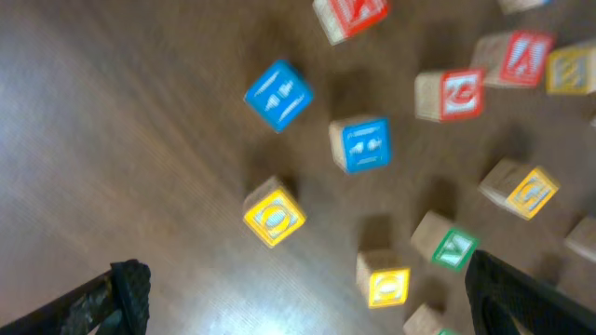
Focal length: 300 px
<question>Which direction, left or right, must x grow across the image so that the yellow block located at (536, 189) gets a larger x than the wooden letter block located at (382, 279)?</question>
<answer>right</answer>
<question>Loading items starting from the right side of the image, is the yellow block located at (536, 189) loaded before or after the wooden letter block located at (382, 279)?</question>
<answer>before</answer>
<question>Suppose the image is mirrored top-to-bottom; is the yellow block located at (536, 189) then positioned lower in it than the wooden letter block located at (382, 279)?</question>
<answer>yes</answer>
